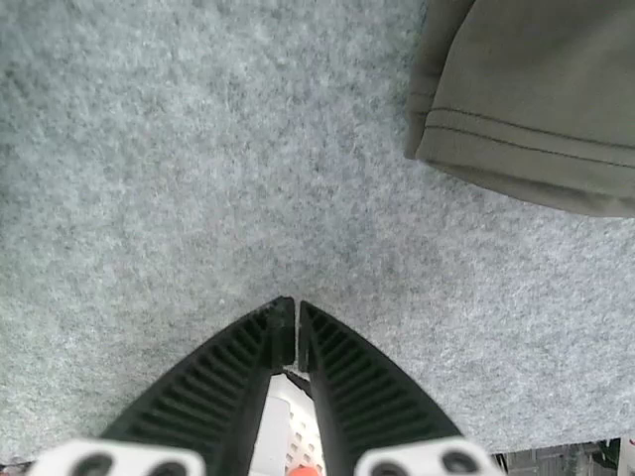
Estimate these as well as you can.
[request] I need to know which of point [303, 102] and the folded olive shirt at pixel [526, 89] is farther from the camera.
[reply] Point [303, 102]
[request] depth from camera for point [228, 199]
[reply] 216 millimeters
[request] Find the depth of point [25, 362].
[reply] 258 millimeters
